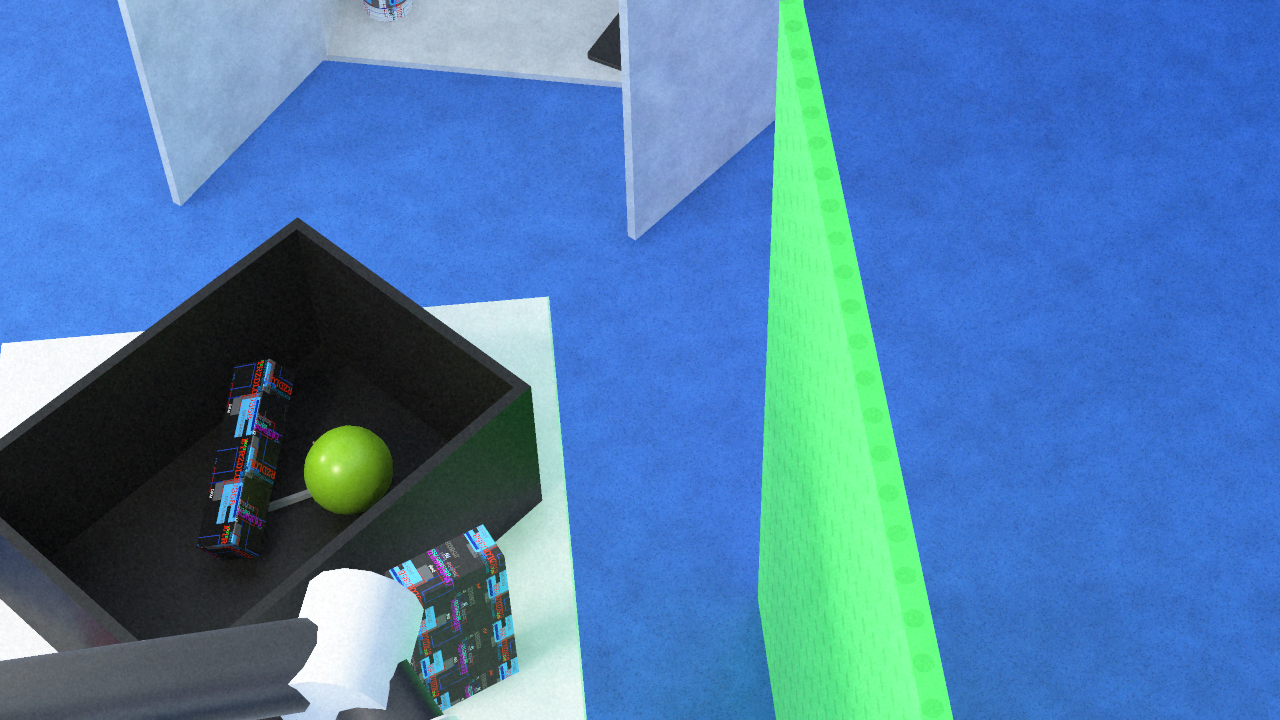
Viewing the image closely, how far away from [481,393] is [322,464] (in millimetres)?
156

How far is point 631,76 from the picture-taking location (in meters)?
2.781

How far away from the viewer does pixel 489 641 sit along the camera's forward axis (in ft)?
6.015

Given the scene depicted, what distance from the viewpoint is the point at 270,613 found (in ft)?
5.730

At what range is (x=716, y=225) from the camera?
3.038 m

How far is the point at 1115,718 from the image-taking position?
2537 millimetres

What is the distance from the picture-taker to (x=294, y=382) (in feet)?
6.886

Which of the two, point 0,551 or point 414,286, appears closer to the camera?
point 0,551

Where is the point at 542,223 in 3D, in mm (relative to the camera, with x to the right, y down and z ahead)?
(-136, -191, 3048)

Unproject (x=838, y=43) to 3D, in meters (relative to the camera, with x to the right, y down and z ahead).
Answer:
(0.297, -0.474, 3.264)

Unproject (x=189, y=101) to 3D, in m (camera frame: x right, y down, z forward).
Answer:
(-0.619, -0.355, 2.996)

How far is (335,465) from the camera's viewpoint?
76.26 inches

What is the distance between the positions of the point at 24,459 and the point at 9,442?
0.030 meters

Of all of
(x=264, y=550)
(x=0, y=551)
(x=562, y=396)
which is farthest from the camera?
(x=562, y=396)

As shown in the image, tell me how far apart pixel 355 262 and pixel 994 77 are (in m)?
1.501

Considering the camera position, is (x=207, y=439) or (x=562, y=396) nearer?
(x=207, y=439)

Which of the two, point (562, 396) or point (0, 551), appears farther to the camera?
point (562, 396)

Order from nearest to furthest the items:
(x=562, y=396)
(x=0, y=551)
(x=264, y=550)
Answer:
(x=0, y=551)
(x=264, y=550)
(x=562, y=396)

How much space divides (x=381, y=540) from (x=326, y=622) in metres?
0.428

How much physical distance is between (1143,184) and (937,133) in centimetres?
30.0

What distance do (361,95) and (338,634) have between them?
1928 mm

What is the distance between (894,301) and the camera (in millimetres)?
2944

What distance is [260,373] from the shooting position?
1.993 metres
